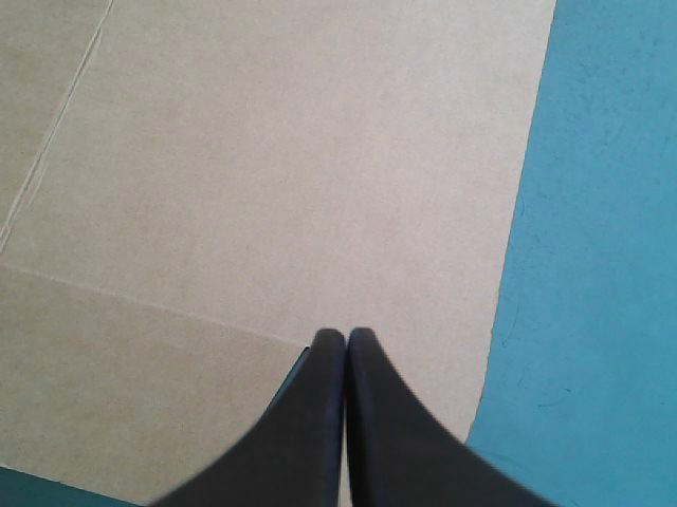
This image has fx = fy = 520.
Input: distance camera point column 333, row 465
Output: 2.7 inches
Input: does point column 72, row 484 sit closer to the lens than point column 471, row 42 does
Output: yep
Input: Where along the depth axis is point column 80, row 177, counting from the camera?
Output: 12.1 inches
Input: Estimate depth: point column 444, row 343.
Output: 11.8 inches
